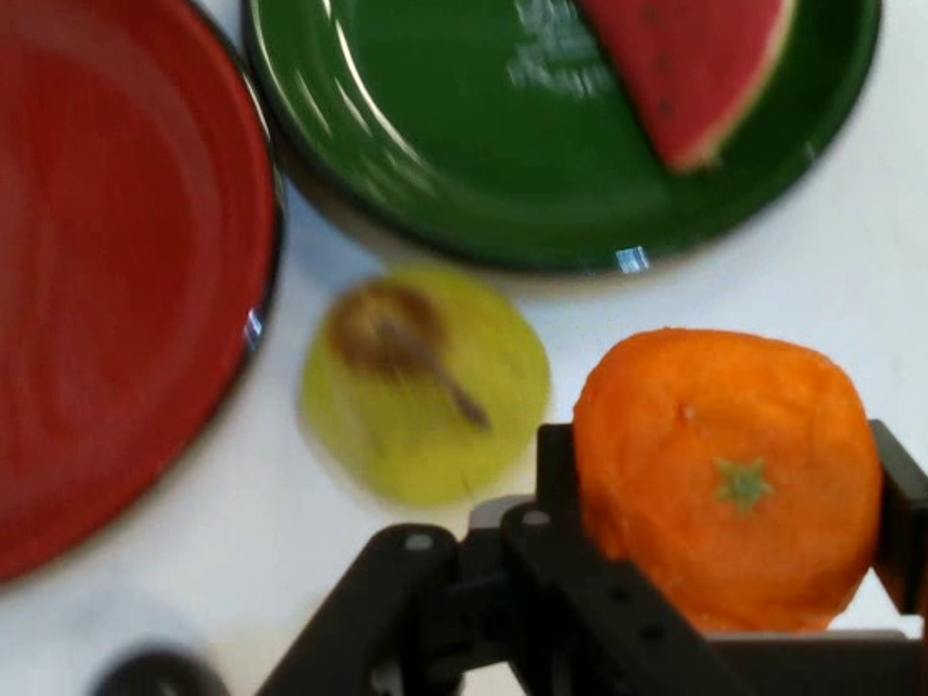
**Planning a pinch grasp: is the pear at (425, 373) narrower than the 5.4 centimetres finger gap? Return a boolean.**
false

